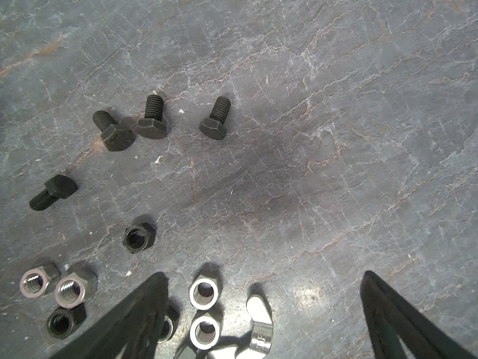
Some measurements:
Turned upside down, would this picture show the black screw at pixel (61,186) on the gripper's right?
Yes
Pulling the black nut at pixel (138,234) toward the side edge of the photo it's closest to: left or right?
Left
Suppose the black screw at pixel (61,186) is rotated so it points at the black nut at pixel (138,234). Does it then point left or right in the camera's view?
Right
